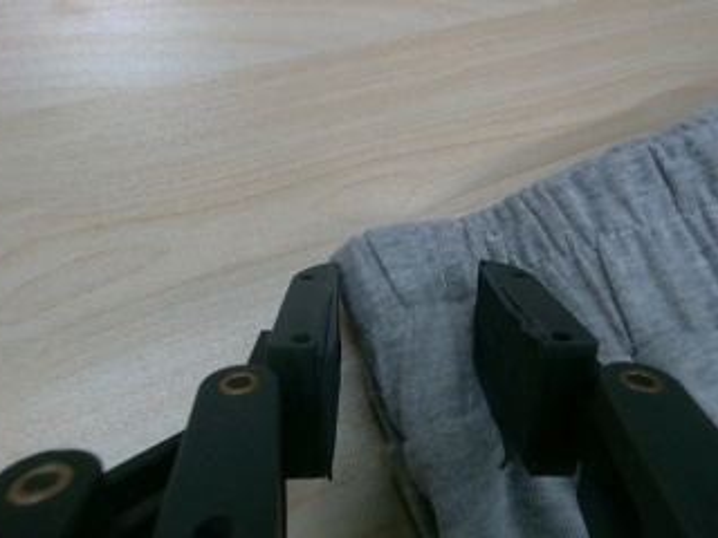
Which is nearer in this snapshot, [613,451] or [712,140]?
[613,451]

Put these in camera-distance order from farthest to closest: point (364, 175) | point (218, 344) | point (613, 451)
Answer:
point (364, 175) → point (218, 344) → point (613, 451)

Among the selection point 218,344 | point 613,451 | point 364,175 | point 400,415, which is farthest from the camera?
point 364,175

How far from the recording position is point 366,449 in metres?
0.105

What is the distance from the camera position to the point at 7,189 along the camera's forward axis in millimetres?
119

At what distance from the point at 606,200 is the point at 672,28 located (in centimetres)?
10.2

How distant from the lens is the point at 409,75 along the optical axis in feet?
0.502

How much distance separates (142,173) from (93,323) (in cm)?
4.0

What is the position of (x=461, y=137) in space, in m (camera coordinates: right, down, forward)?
(0.031, -0.040, 0.148)

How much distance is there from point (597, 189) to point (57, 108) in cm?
14.8

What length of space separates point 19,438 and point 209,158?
0.077m

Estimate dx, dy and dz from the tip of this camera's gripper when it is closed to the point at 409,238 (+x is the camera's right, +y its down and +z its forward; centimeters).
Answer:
(-0.1, -1.4, -0.2)

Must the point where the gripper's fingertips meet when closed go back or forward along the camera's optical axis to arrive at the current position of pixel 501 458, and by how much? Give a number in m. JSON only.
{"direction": "back", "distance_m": 0.022}

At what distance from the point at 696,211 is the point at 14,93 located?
7.66 inches

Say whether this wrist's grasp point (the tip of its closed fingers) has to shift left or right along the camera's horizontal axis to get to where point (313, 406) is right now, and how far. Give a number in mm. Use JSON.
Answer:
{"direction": "left", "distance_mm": 19}

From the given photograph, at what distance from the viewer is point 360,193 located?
0.442ft

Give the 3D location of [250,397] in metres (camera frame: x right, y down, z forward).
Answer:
(-0.014, 0.017, 0.064)

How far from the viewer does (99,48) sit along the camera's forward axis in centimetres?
13.7

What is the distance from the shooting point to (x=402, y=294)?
0.104 m

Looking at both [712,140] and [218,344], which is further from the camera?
[712,140]

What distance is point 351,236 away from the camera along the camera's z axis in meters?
0.128

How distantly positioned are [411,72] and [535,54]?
0.155 feet

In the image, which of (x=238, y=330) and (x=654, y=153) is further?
(x=654, y=153)

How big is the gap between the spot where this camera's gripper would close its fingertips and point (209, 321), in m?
0.048

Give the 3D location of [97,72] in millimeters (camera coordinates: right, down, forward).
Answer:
(-71, -54, 134)

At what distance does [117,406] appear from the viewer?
10.6 cm

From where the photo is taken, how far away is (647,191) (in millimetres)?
142
